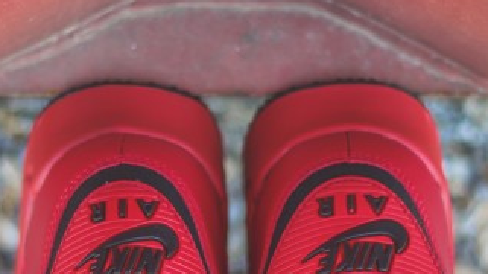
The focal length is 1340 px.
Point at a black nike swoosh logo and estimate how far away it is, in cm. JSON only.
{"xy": [365, 233], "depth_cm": 54.9}
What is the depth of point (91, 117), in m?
0.597
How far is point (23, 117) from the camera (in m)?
0.641
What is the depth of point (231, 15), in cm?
62.5
